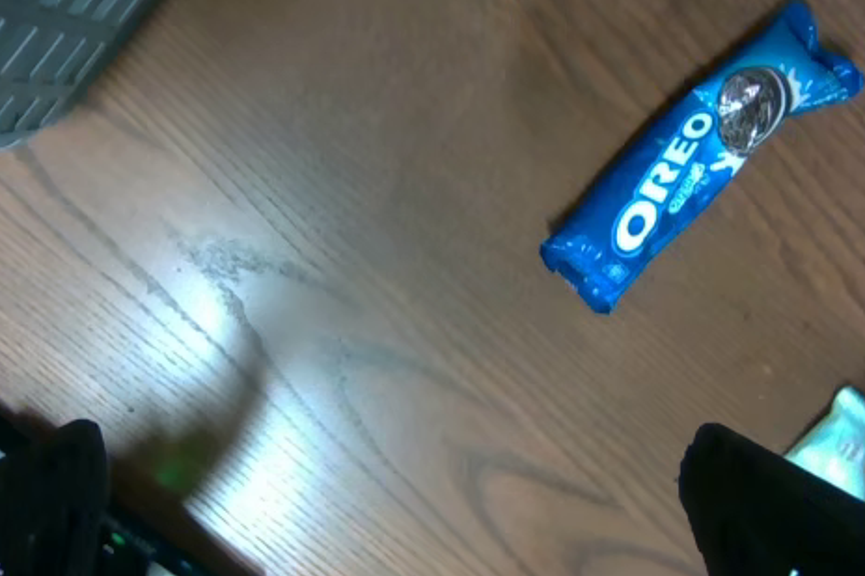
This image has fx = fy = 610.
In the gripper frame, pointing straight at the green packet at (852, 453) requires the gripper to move down.
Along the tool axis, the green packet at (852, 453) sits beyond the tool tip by 9 in.
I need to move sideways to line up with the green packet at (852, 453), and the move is 12 in right.
